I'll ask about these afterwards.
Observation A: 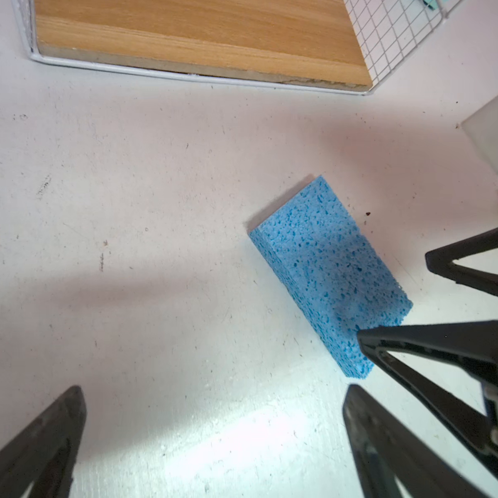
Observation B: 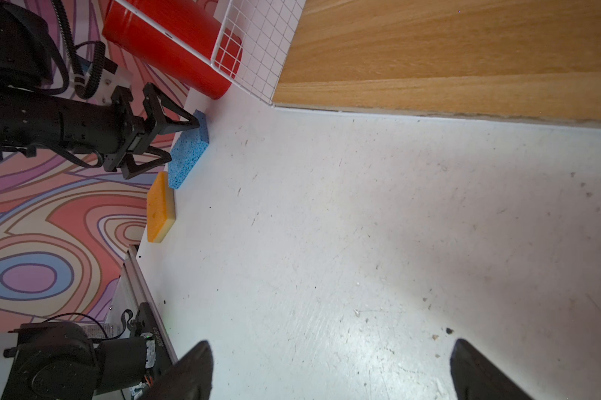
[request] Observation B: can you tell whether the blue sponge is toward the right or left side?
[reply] left
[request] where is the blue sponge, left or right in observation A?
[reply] right
